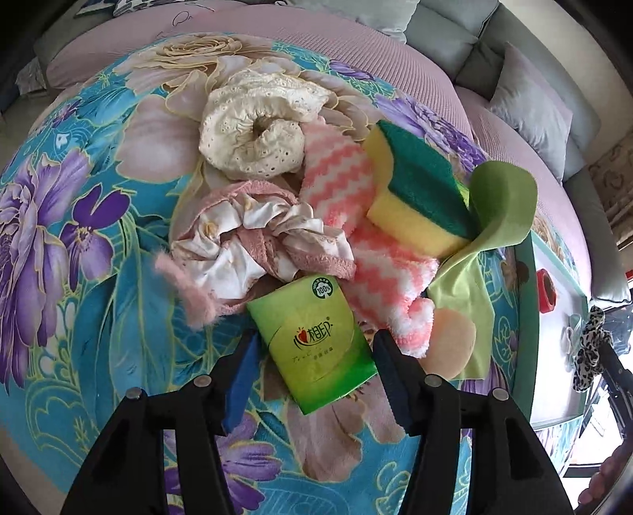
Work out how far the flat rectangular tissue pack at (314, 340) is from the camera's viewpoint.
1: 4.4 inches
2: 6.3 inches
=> 1
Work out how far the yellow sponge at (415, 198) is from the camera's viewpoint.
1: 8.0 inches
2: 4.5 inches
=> 2
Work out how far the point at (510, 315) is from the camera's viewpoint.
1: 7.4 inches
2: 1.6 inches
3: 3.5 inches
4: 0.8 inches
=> 1
